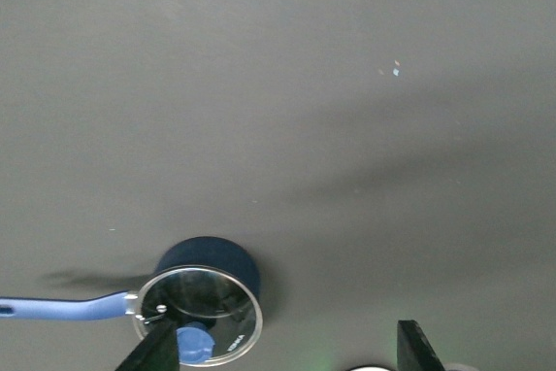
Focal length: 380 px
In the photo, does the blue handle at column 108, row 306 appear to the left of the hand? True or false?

true

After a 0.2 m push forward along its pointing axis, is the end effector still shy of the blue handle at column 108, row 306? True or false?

true

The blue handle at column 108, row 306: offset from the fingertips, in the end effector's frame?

left 0.269 m, down 0.108 m, forward 0.335 m

